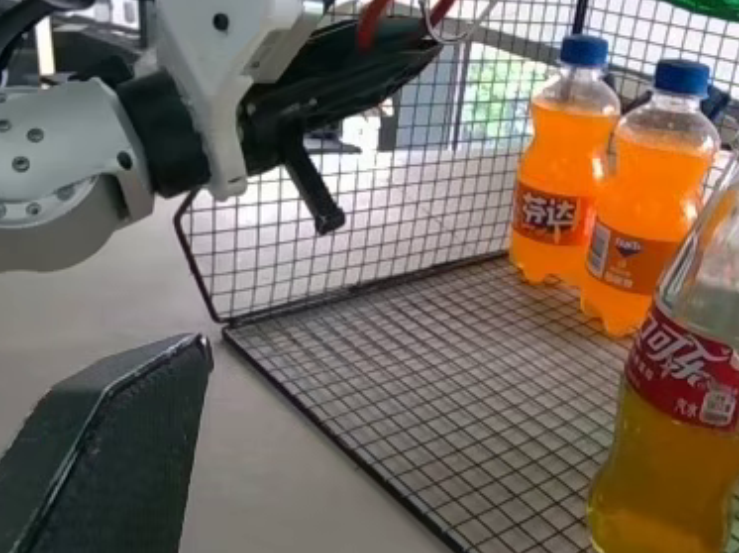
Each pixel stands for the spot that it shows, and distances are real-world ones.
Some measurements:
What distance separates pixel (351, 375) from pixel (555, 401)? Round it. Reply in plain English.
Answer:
roughly 11 cm
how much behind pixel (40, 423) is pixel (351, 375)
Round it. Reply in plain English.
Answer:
I'd say 33 cm.
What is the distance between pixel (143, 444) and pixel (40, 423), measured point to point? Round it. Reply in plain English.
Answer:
It's about 1 cm.
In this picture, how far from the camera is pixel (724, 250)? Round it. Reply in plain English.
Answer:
It's 25 cm away.
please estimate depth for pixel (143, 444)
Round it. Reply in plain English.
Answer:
Approximately 8 cm.
